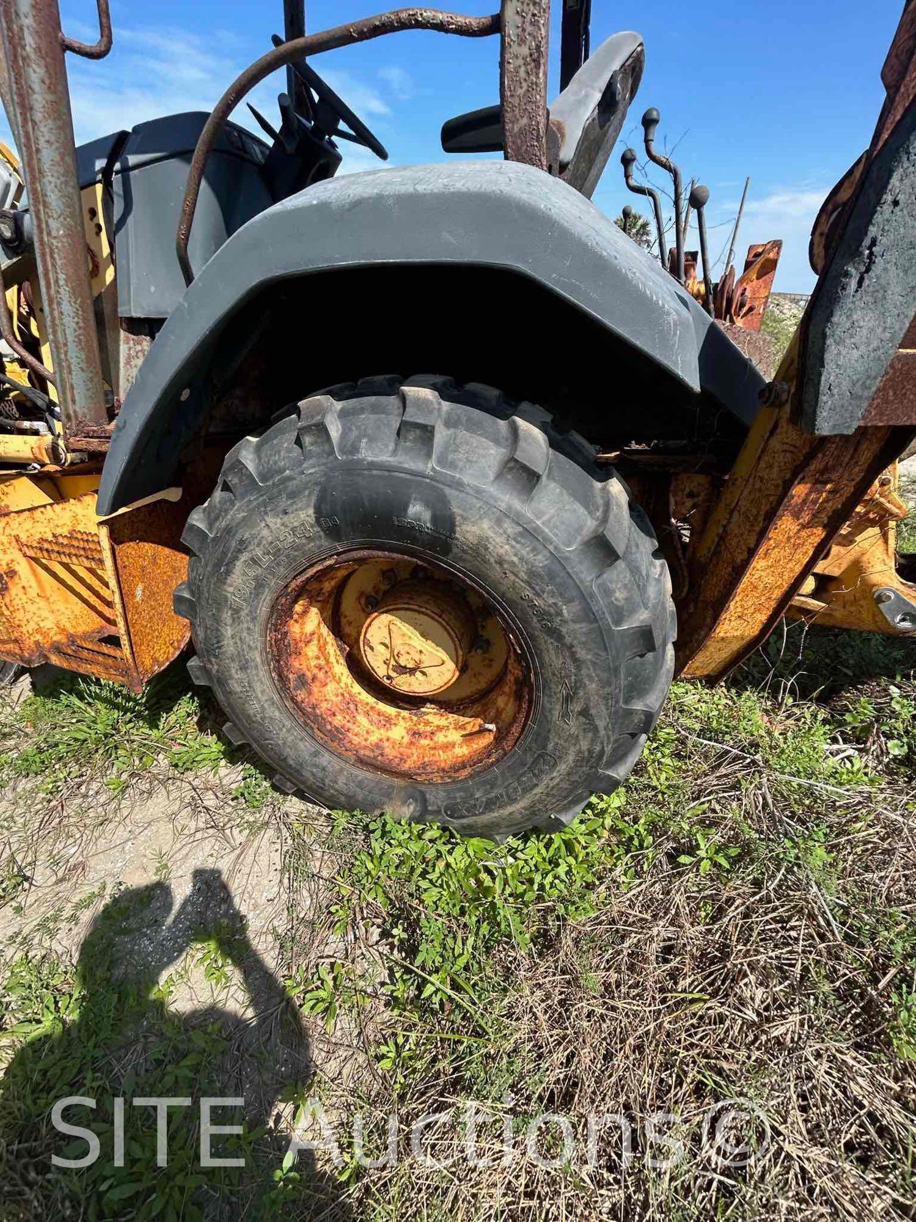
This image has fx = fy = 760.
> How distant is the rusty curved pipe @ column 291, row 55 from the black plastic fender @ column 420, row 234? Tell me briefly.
Best guess: 71 cm.
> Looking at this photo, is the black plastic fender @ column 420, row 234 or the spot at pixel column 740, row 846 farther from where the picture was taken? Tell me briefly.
The spot at pixel column 740, row 846 sits farther back.
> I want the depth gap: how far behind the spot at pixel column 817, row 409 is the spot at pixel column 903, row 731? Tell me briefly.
About 101 cm further away.
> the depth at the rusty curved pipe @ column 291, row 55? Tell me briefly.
Looks like 196 cm.
